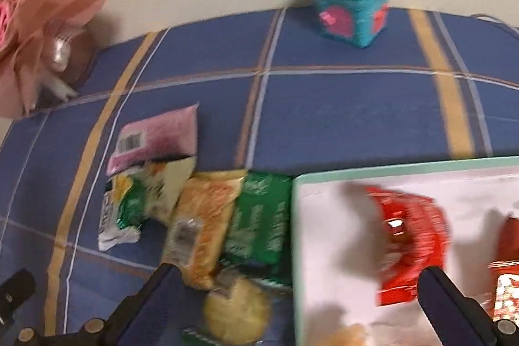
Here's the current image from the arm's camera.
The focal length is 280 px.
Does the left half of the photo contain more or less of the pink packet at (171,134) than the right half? More.
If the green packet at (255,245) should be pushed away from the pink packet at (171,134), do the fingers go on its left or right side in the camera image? Left.
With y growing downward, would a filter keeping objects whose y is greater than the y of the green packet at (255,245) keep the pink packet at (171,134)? No.
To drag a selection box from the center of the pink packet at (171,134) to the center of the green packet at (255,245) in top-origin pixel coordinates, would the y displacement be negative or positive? Positive.
